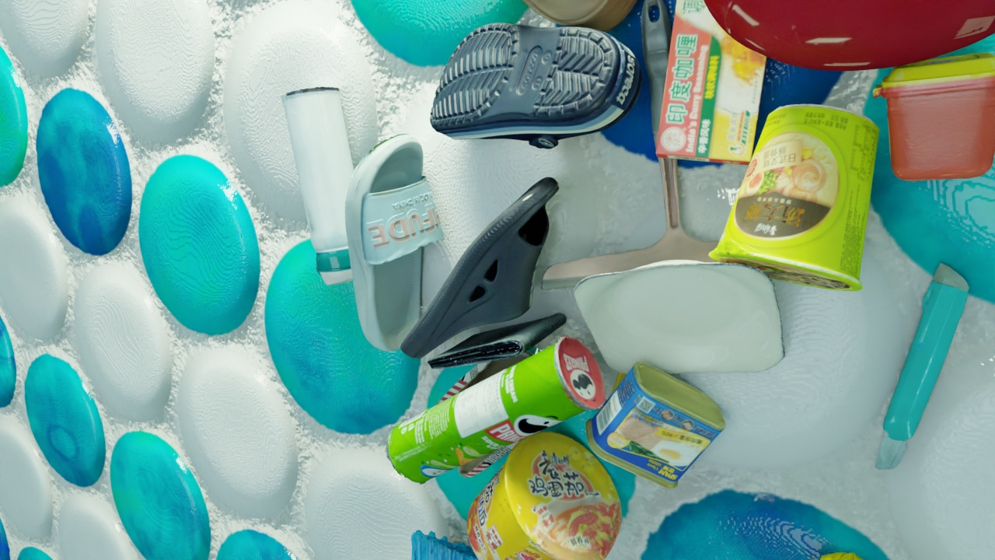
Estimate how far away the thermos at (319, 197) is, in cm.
83.6
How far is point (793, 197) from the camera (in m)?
0.492
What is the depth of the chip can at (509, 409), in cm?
70.4
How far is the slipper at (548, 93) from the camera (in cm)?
66.0
